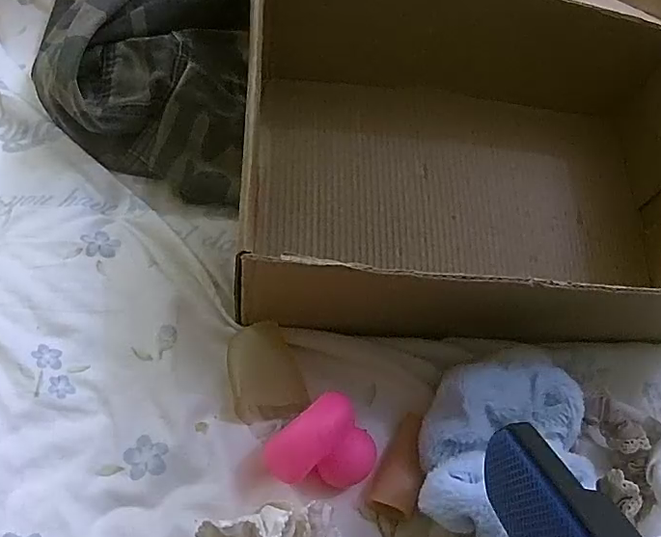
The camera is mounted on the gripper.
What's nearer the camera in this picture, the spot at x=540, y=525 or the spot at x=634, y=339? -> The spot at x=540, y=525.
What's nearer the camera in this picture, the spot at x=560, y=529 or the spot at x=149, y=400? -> The spot at x=560, y=529.
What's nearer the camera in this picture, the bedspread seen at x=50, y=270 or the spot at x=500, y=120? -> The bedspread seen at x=50, y=270.
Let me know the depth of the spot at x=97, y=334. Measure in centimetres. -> 28.5 centimeters.
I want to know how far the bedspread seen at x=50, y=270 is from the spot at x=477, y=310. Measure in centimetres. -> 22.5 centimeters.
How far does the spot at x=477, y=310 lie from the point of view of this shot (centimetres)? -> 27.1 centimeters.
